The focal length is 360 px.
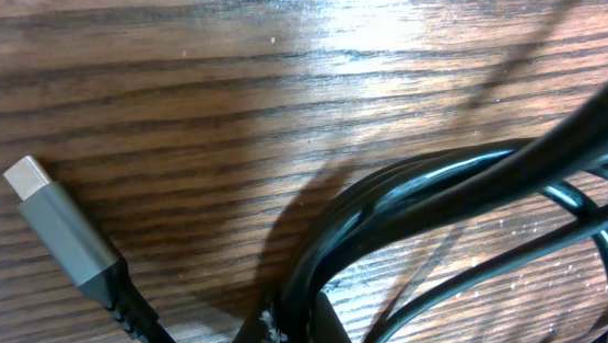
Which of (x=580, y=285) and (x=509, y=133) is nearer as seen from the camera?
(x=509, y=133)

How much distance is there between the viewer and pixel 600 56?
0.322ft

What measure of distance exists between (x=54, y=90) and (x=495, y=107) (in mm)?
104

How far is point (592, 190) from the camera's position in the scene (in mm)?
108

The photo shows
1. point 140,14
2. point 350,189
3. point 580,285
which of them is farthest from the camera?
point 580,285

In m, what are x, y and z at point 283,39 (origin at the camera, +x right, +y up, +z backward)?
(-0.004, 0.029, -0.078)

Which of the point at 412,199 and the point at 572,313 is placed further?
the point at 572,313

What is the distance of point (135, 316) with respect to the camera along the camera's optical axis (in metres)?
0.080

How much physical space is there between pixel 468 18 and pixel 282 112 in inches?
1.99

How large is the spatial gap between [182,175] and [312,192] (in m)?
0.031

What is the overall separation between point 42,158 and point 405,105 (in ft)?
0.271

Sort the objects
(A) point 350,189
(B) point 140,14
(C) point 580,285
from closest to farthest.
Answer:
(B) point 140,14 → (A) point 350,189 → (C) point 580,285

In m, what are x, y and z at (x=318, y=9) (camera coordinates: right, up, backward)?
(0.003, 0.035, -0.078)

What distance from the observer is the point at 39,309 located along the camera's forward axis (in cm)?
8.2

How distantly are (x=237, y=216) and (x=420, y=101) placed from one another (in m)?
0.054

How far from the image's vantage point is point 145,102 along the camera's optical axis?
7.5cm

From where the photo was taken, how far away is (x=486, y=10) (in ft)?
0.286

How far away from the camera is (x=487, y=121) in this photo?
96mm

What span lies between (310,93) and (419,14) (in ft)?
0.103

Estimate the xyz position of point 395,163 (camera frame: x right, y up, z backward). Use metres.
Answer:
(0.024, 0.002, -0.093)

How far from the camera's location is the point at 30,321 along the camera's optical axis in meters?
0.082

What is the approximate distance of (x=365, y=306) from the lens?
0.340 ft
